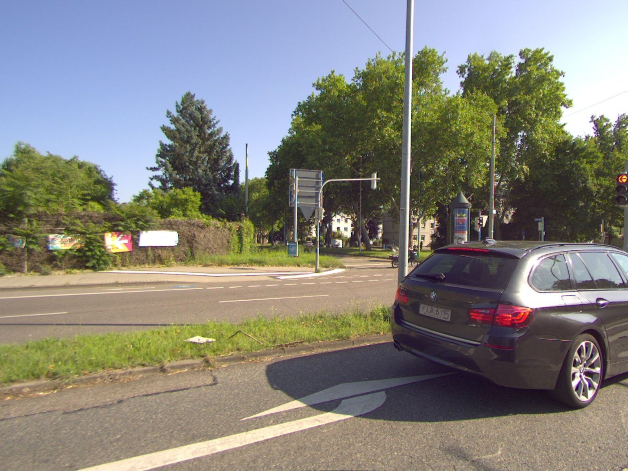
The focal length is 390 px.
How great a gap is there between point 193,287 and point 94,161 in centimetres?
4178

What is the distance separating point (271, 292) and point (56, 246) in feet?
34.6

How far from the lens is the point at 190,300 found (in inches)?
352

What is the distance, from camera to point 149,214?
722 inches

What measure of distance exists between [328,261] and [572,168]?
3573 cm

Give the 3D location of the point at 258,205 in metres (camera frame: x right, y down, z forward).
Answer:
(-10.66, -5.63, 76.78)

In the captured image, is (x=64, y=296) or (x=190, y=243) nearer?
(x=64, y=296)

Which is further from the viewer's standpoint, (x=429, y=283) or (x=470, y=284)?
(x=429, y=283)

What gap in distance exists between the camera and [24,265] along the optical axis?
15.4m

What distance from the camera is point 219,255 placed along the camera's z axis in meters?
21.0

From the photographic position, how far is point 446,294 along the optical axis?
3512 millimetres

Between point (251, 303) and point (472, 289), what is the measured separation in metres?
6.09

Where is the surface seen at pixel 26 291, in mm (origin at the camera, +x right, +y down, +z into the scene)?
(-7528, 1406, 10742)

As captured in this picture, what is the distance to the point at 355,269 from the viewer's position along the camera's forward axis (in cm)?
1952

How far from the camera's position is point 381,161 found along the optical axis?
32.0 metres

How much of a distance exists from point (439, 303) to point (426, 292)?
17 cm

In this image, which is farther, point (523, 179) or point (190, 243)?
point (523, 179)

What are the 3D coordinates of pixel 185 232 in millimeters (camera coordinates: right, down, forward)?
(-6814, -150, 21144)

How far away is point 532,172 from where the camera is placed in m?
45.0

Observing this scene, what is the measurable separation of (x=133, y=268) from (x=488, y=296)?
52.3 ft

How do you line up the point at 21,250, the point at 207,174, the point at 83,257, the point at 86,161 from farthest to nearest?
the point at 86,161
the point at 207,174
the point at 83,257
the point at 21,250

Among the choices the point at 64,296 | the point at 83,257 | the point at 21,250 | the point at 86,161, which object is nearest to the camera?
the point at 64,296

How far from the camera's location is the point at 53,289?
10944 mm
